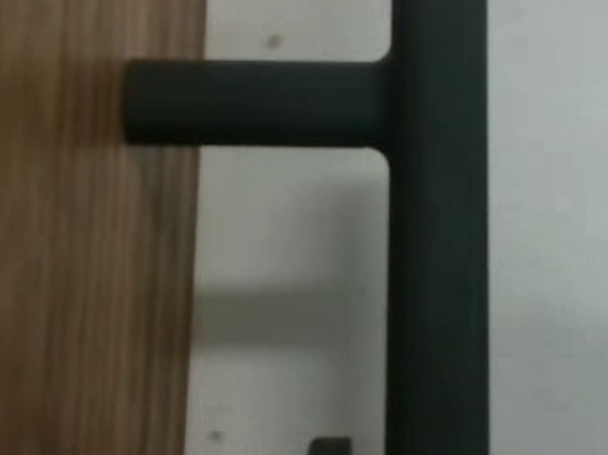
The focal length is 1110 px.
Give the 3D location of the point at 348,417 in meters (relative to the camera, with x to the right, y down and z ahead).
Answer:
(0.009, 0.039, 0.226)

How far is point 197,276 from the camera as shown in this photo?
0.778ft

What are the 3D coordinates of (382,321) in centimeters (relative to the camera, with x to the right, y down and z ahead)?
(1.6, 2.0, 23.0)

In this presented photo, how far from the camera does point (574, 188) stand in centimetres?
23.1

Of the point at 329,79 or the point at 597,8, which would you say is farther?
the point at 597,8

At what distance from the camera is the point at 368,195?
0.237 metres

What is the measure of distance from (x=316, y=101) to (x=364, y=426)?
0.292 feet

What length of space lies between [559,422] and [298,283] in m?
0.061

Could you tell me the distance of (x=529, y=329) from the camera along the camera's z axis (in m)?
0.225

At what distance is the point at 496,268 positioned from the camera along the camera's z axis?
0.751 ft

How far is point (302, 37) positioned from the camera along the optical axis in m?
0.247

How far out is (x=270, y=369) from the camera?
0.230 metres

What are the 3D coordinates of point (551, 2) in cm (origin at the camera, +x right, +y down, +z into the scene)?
(5.4, -4.9, 24.2)

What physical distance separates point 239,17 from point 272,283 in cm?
6.1

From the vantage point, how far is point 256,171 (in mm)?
241

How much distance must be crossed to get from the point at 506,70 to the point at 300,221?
0.055 m

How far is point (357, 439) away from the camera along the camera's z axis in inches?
8.84

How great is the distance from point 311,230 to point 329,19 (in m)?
0.048
